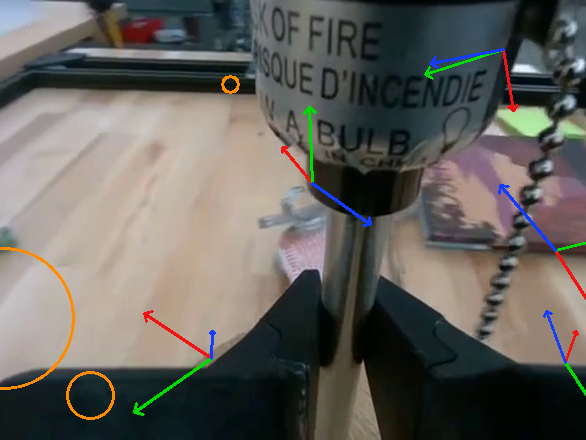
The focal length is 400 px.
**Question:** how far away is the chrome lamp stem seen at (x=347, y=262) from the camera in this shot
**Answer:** Around 8 centimetres.

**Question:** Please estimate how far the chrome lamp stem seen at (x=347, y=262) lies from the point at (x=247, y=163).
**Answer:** Around 31 centimetres.

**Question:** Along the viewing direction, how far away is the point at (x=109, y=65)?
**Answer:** Around 53 centimetres.

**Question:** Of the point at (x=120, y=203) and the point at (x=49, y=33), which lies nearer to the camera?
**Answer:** The point at (x=120, y=203).

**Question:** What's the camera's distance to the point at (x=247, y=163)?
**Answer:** Around 38 centimetres.

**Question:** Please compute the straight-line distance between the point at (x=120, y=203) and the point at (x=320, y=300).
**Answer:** Around 28 centimetres.

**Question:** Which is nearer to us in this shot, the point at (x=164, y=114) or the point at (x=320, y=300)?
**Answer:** The point at (x=320, y=300).

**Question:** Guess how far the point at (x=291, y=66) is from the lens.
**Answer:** Around 6 centimetres.

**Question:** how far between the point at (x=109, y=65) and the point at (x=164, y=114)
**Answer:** Around 15 centimetres.

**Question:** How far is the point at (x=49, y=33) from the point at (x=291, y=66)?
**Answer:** Around 70 centimetres.

